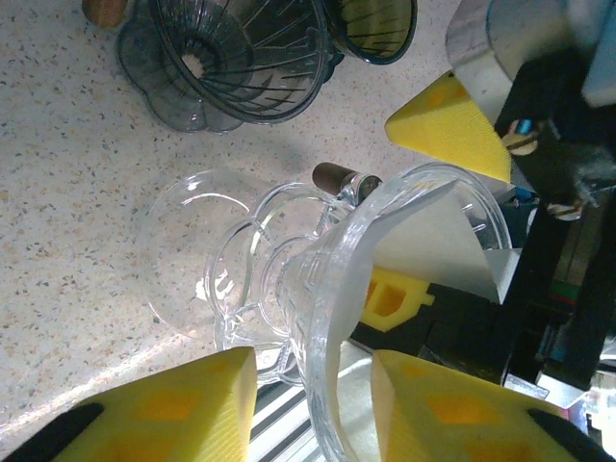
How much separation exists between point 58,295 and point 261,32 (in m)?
0.20

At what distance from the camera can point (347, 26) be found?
1.004 feet

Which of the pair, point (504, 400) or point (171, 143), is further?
point (171, 143)

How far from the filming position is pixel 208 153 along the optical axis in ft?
0.88

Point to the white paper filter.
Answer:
(433,241)

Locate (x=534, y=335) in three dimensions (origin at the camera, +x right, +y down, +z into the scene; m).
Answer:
(0.064, 0.030, 0.105)

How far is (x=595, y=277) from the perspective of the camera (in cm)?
10.1

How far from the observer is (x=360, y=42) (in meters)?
0.29

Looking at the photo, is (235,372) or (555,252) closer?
(235,372)

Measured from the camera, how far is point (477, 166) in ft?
0.57

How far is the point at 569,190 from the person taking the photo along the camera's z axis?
0.08 meters

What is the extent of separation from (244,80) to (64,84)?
103mm

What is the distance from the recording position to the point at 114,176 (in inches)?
8.97

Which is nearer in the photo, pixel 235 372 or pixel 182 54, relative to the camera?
pixel 235 372

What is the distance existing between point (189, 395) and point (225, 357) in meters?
0.01

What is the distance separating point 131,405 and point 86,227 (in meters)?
0.19

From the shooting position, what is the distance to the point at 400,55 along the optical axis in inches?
10.76

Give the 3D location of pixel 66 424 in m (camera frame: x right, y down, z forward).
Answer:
(-0.037, 0.030, 0.057)
